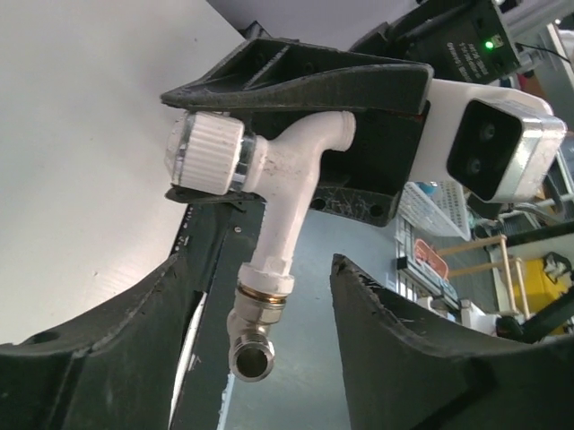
Query: How far off is the surface at (329, 361) from whoever took this picture?
Result: 60 cm
Query: Pick the farther one: the surface at (292, 222) or the surface at (474, 291).
Result: the surface at (474, 291)
Query: Find the depth of the surface at (205, 311).
Result: 46 cm
Query: What's the depth to the surface at (186, 193)?
Result: 19 cm
Query: Which is further into the scene, the surface at (523, 399) or the surface at (94, 241)?
Result: the surface at (94, 241)
Query: Determine the distance from the surface at (474, 291) to the surface at (205, 311).
Result: 353 cm
